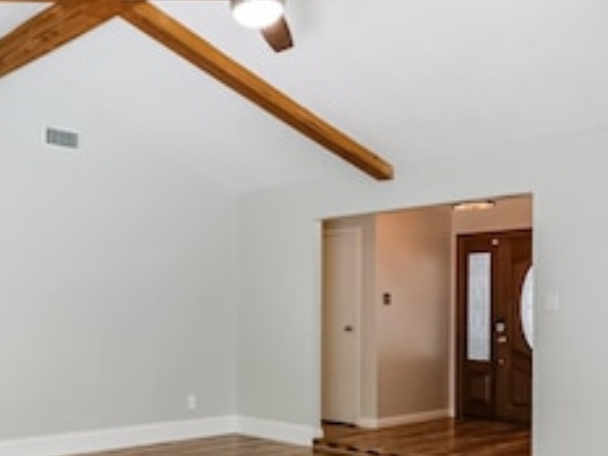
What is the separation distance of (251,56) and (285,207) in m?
2.34

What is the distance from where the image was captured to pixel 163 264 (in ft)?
22.8

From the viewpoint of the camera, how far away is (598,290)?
229 inches

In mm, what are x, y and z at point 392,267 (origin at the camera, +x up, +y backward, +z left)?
(-452, -8563, -857)

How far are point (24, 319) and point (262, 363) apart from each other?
257 cm

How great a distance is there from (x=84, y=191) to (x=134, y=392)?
1864 mm

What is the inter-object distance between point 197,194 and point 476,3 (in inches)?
136

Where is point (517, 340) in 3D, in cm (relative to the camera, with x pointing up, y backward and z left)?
(-126, -891, -219)

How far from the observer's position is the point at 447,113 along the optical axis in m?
5.85

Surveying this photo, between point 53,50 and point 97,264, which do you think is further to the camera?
point 97,264

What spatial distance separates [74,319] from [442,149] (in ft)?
10.7

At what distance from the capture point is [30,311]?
227 inches

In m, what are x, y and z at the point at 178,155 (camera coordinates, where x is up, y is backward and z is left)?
(0.68, -7.13, 1.22)

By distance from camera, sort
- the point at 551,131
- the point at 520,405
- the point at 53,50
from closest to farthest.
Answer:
the point at 53,50 → the point at 551,131 → the point at 520,405

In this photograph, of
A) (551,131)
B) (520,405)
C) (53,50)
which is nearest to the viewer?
(53,50)

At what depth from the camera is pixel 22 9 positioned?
14.8ft

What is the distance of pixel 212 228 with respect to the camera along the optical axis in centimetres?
750

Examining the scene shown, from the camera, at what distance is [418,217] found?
9.02m

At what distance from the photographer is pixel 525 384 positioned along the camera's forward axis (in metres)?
8.82

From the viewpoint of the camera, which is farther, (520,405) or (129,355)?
(520,405)

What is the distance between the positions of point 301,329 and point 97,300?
1.98m

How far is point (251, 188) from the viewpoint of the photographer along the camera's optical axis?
25.1ft

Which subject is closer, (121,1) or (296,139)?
(121,1)
